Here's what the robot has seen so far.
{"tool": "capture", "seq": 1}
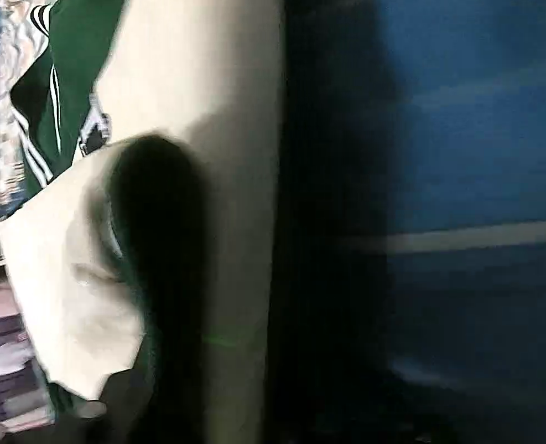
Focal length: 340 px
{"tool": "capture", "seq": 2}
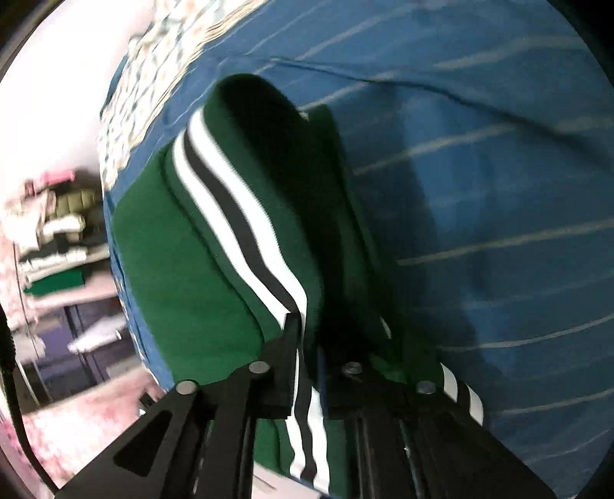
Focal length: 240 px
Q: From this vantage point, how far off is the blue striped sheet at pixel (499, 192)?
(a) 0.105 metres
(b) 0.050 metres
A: a
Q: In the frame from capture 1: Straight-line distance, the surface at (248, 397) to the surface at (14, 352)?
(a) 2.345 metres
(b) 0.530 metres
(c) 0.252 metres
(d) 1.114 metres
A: a
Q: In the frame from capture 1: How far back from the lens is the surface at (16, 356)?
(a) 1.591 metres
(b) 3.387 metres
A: a
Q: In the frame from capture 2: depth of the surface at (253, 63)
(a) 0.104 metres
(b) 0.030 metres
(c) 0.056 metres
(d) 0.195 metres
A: d
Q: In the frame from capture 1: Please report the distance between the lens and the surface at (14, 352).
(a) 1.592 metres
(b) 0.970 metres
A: a
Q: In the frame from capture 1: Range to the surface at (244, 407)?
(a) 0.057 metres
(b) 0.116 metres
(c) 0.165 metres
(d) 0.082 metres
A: d
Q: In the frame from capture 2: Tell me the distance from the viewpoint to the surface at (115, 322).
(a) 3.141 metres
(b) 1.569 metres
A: b
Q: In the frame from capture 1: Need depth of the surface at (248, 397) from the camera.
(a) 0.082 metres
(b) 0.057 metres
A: a
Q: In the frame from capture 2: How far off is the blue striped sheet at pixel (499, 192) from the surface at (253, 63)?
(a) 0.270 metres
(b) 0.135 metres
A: a
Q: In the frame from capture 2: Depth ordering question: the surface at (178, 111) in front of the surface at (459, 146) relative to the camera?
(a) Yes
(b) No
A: b
